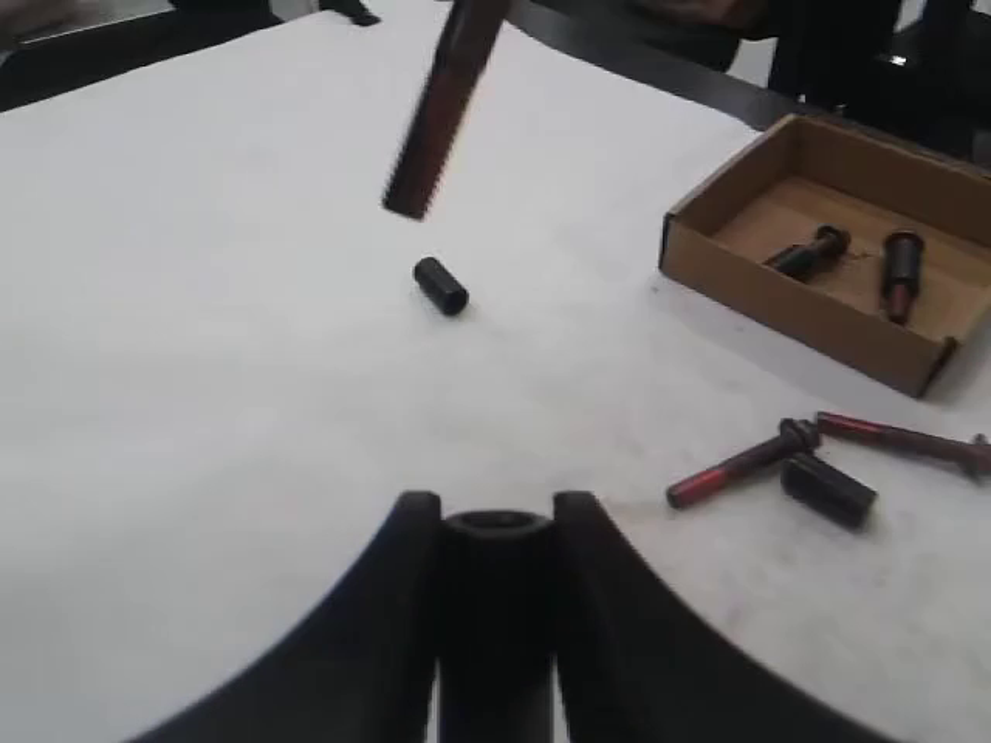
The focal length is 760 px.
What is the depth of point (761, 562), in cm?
30.9
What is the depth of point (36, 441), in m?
0.355
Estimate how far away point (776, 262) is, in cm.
42.2
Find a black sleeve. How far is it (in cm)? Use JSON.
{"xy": [496, 619], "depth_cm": 10.4}
